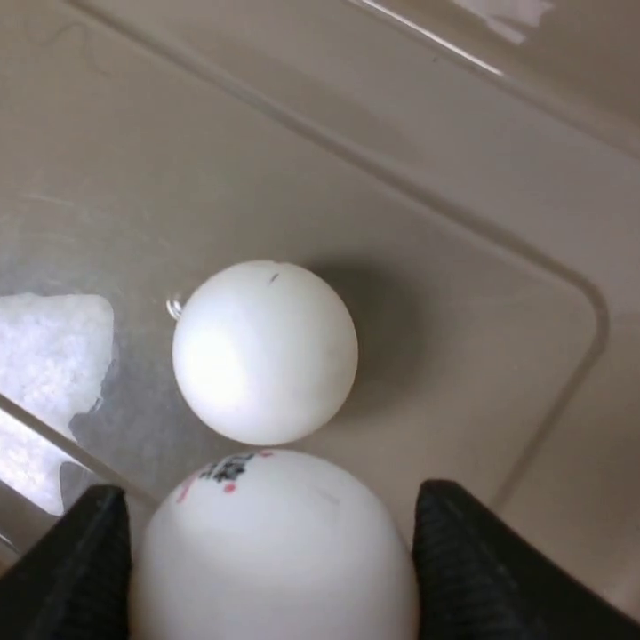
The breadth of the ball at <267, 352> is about 1.5 inches.
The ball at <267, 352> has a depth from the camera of 6.3 inches.
